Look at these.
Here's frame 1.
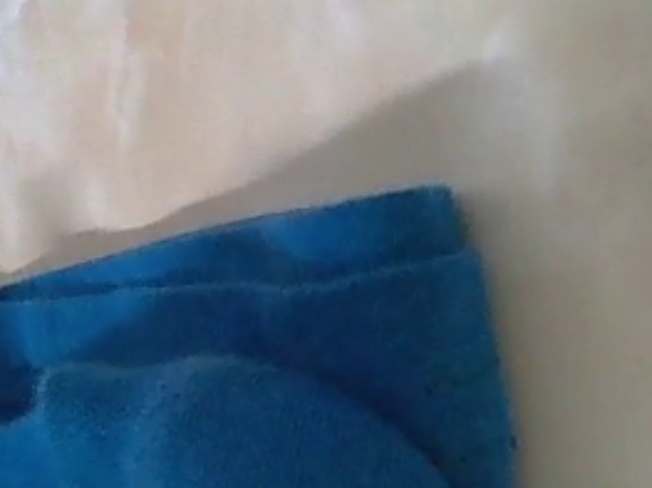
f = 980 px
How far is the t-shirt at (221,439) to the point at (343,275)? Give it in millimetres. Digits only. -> 24
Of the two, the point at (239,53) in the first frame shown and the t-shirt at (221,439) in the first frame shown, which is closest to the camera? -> t-shirt at (221,439) in the first frame shown
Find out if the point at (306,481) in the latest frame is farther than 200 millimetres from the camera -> No.
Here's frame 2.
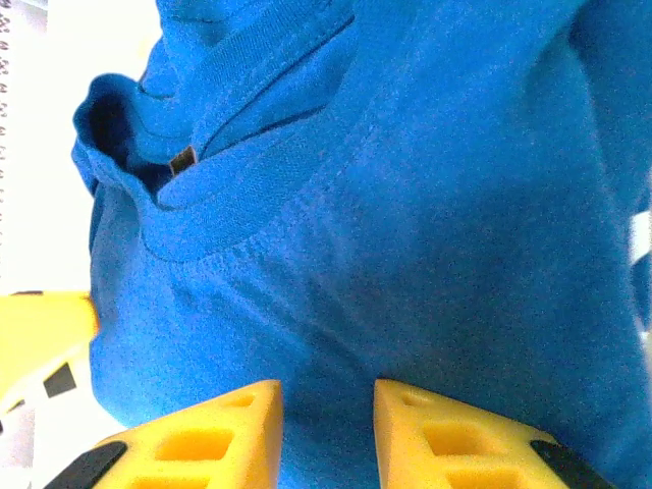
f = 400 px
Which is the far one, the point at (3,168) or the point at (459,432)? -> point at (3,168)
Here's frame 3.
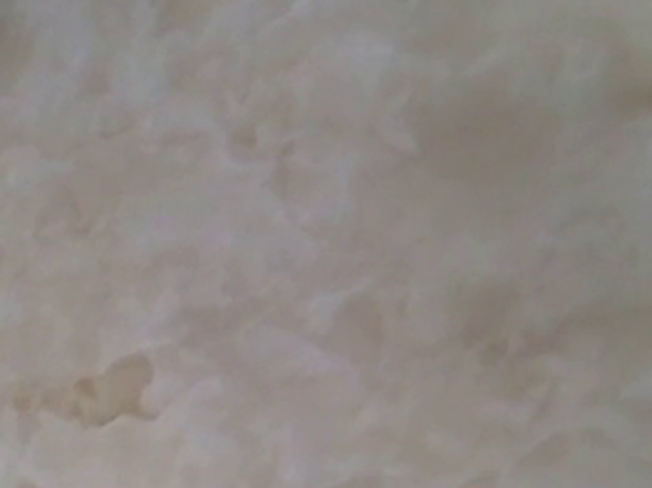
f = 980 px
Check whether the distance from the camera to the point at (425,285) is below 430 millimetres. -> Yes.
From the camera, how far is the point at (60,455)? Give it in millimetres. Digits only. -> 373
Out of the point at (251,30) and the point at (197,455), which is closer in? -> point at (197,455)
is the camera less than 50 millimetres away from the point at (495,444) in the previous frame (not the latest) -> No.
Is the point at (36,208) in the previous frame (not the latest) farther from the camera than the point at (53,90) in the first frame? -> Yes.
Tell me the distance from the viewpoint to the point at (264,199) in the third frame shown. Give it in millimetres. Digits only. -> 362
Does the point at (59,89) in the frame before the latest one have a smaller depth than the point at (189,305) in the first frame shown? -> No.
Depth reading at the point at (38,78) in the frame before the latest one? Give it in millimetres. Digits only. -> 578
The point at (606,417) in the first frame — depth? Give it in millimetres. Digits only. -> 84
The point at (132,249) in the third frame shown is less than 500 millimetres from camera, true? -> Yes.
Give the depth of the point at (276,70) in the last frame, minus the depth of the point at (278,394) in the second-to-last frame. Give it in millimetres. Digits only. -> 296
